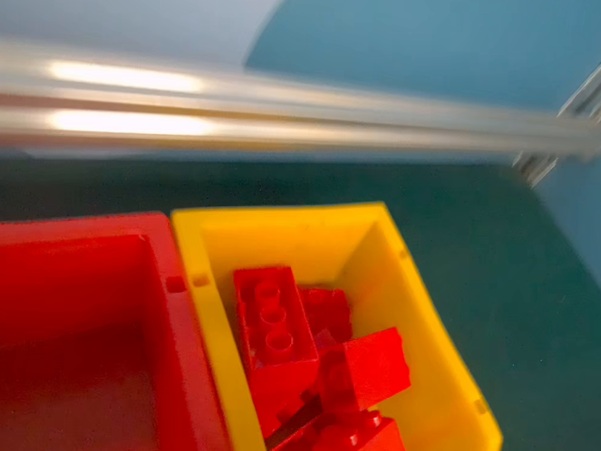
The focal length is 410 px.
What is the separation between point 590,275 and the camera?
0.391m

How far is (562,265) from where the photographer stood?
0.384 m

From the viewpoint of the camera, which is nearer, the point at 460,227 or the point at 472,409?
the point at 472,409

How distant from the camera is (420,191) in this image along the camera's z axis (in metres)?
0.375

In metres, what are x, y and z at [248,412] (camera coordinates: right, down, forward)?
(-0.017, 0.063, 0.149)

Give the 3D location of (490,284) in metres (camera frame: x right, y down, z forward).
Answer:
(0.171, 0.050, 0.334)

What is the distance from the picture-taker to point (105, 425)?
20.1 cm

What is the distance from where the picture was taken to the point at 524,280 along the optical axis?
35.1 centimetres

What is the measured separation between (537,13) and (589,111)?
182 mm

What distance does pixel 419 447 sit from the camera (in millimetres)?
206

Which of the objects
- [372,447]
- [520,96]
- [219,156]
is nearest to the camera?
[372,447]

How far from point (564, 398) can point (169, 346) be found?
306 mm

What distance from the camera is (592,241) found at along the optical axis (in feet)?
1.440

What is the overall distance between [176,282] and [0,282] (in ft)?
0.212

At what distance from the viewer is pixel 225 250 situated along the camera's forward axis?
20.4 centimetres

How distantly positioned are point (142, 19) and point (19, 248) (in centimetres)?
14.3

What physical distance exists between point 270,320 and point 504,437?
0.192 metres

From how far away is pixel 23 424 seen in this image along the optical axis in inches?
7.66

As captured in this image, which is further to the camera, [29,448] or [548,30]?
[548,30]

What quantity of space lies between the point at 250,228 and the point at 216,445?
0.090 m

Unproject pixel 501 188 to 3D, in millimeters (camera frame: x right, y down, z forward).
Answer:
(229, -39, 426)

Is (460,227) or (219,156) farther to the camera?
(460,227)

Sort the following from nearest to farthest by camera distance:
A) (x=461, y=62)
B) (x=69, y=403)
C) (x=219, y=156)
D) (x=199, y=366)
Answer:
(x=199, y=366), (x=69, y=403), (x=219, y=156), (x=461, y=62)
